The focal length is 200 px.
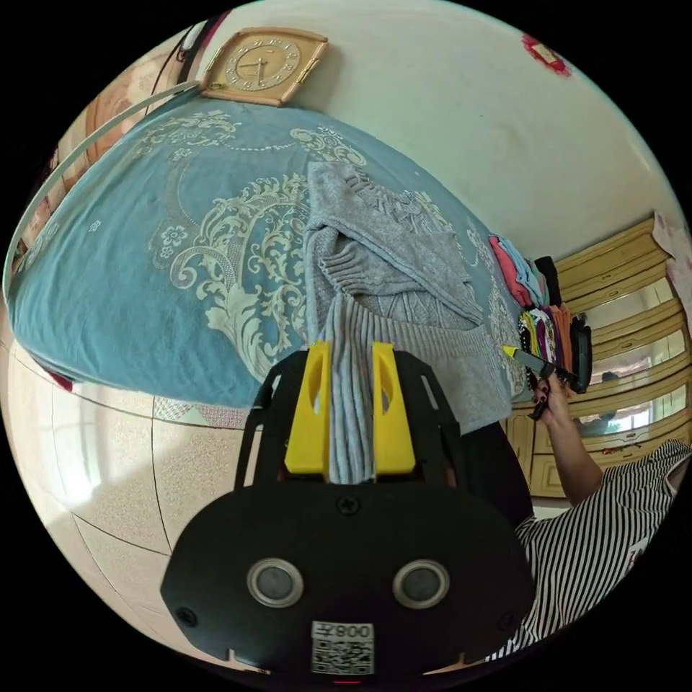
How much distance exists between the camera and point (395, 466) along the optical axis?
0.202 feet

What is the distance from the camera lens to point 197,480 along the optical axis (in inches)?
20.62

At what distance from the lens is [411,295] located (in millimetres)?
377

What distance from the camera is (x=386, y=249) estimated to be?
0.340 metres

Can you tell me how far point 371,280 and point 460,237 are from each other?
0.634 metres

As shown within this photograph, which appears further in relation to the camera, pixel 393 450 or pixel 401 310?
pixel 401 310

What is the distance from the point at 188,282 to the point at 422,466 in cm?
29.4

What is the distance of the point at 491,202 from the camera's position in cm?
81.5

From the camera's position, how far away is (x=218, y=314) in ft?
0.693

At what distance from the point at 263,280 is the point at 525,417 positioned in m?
2.002

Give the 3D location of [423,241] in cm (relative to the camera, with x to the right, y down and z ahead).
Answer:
(19.2, -28.2, 45.5)

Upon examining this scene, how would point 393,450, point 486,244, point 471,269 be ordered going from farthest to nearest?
point 486,244
point 471,269
point 393,450

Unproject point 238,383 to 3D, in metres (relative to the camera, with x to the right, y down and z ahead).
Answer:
(-0.129, 0.038, 0.212)

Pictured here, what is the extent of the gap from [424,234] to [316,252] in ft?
1.188

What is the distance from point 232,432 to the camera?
2.100ft

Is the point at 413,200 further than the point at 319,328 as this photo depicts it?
Yes

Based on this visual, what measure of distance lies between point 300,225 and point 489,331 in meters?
0.627

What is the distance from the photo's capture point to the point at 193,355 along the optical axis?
0.614ft

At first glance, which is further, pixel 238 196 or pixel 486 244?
pixel 486 244

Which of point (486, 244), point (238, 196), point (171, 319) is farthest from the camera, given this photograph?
point (486, 244)

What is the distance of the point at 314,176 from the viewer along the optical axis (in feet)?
1.052

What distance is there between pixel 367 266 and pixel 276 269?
0.503 feet

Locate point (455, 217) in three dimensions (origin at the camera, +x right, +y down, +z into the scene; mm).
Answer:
(478, -596, 711)
